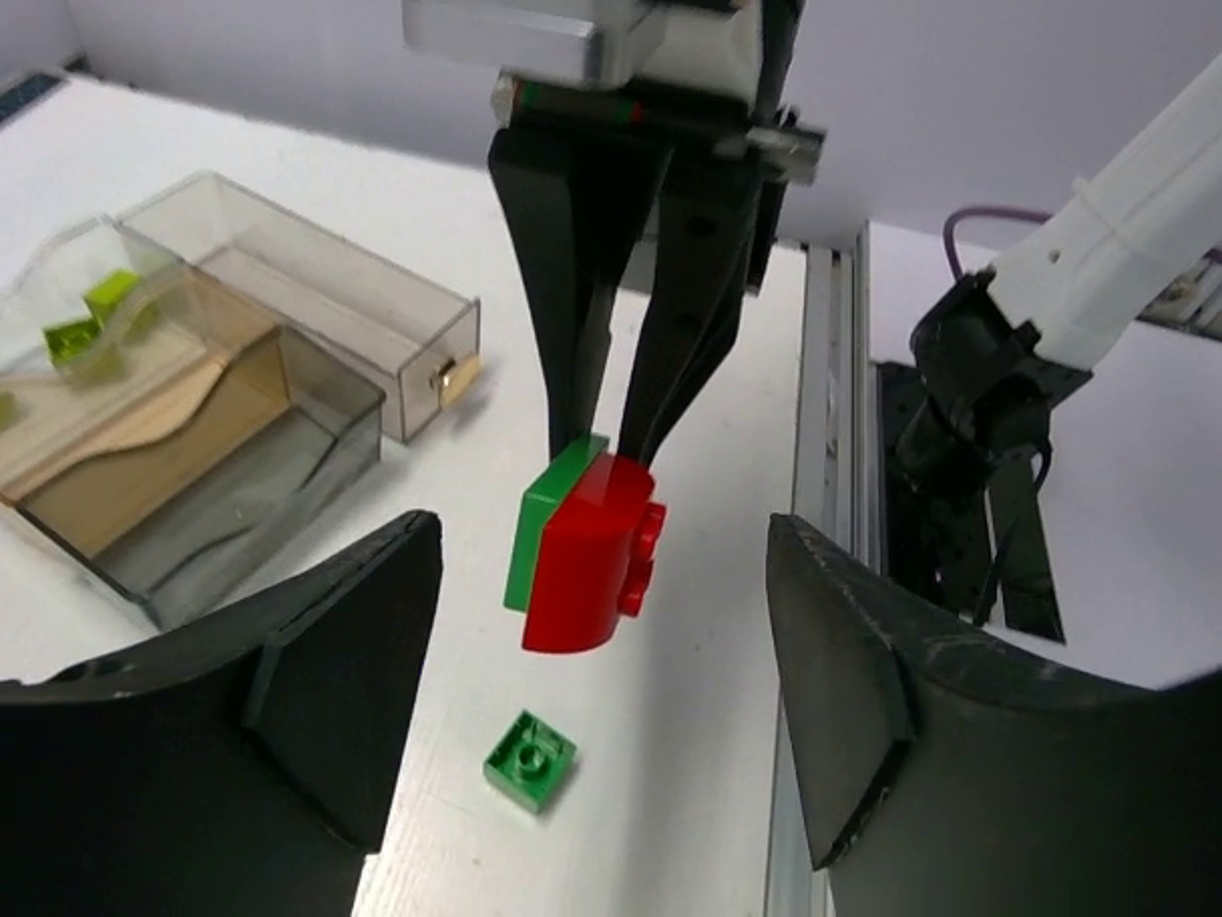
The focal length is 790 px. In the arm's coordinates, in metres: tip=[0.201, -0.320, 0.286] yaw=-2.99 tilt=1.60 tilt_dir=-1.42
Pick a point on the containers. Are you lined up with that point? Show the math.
Containers: at (242, 385)
Spot straight below the gripper: (576, 641)
Gap right in the image ≈ -0.184 m
Gap up in the image ≈ 0.230 m
Image right, in the arm's axes = (cos(yaw), sin(yaw)) = (cos(-2.99), sin(-2.99)) = (-0.989, -0.151)
Image up, in the arm's axes = (-sin(yaw), cos(yaw)) = (0.151, -0.989)
Move = gap right · image right + gap up · image up = -0.184 · (-0.989, -0.151) + 0.230 · (0.151, -0.989) = (0.217, -0.200) m
Target = tip + move = (0.201, -0.320) + (0.217, -0.200) = (0.418, -0.520) m
Distance to move = √(0.217² + (-0.200)²) = 0.295 m
Lined up (within 0.02 m)? 0.295 ≥ 0.02, so no
